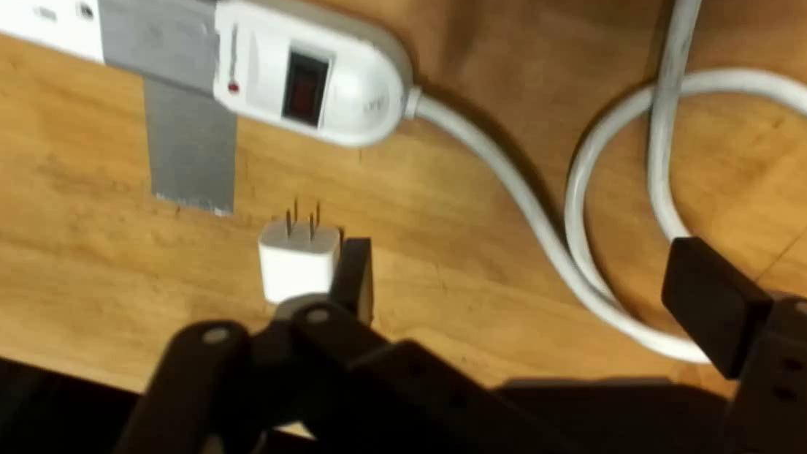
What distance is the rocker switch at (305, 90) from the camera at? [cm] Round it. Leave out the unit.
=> 23
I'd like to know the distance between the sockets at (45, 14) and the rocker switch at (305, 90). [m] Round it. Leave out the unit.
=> 0.11
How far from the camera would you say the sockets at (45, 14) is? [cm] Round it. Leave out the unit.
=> 22
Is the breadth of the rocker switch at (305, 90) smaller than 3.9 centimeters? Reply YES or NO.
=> YES
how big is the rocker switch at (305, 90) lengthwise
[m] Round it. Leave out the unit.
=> 0.03
